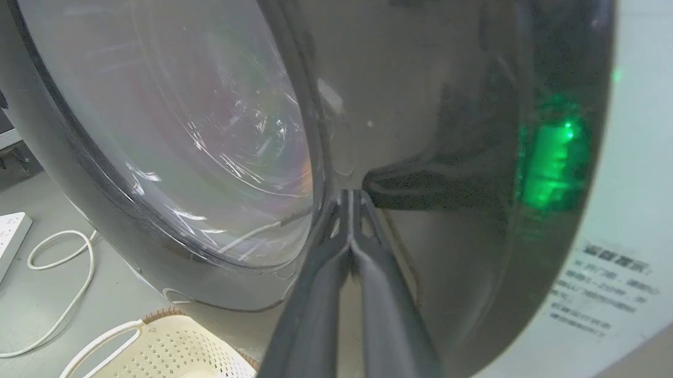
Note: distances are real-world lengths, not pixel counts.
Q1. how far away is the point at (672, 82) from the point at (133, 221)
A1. ~0.387 m

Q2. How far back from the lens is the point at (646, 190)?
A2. ~0.083 m

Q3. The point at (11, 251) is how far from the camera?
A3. ~0.689 m

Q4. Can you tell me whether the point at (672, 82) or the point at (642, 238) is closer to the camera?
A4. The point at (672, 82)

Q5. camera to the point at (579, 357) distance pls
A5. ~0.132 m

